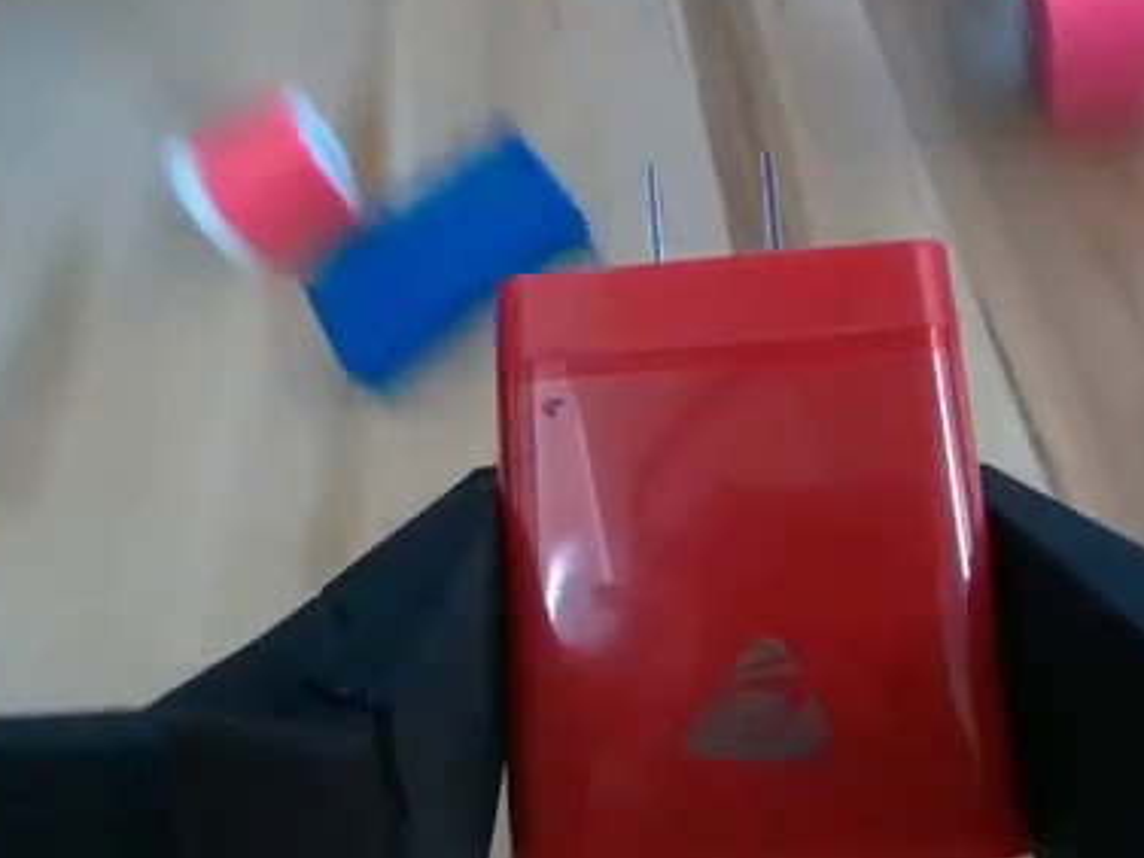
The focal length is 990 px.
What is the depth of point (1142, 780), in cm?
7.0
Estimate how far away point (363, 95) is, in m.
0.294
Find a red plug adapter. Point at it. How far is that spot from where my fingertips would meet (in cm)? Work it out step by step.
Where the fingertips would meet: pixel (753, 505), depth ≈ 10.9 cm
Red plug adapter: pixel (737, 546), depth ≈ 8.9 cm
Forward = object depth - fingertip depth = 8.9 - 10.9 = -2.0 cm
Right of the fingertips ≈ -0.3 cm
Down from the fingertips ≈ 0.0 cm
Distance = sqrt(forward^2 + right^2 + down^2) = sqrt((-2.0)^2 + (-0.3)^2 + 0.0^2) = 2.0 cm
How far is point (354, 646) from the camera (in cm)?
6.6
